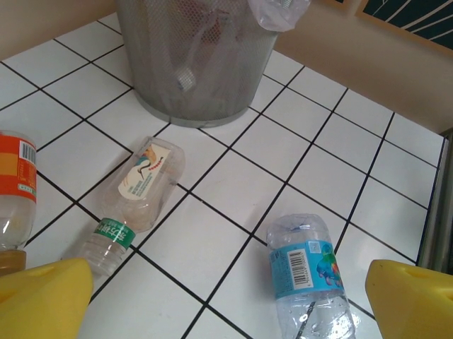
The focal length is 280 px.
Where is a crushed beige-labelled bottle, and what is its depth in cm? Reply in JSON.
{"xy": [136, 197], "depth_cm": 29.8}
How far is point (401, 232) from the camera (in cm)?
39.1
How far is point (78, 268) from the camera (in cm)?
8.7
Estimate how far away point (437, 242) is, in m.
0.385
